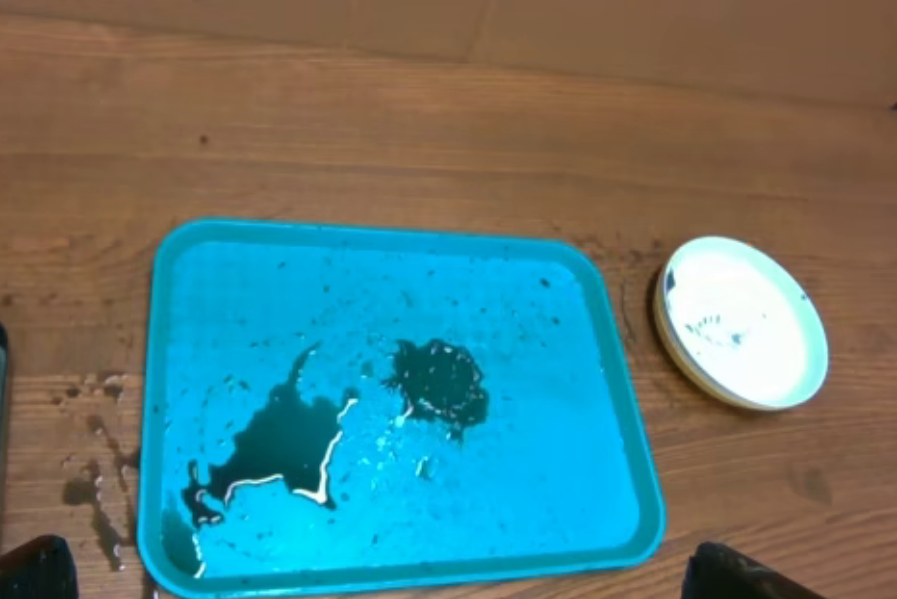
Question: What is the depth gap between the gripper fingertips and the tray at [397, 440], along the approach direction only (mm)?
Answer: Approximately 346 millimetres.

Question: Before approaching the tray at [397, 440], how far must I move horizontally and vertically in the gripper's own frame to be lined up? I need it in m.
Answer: Right 0.015 metres / down 0.213 metres.

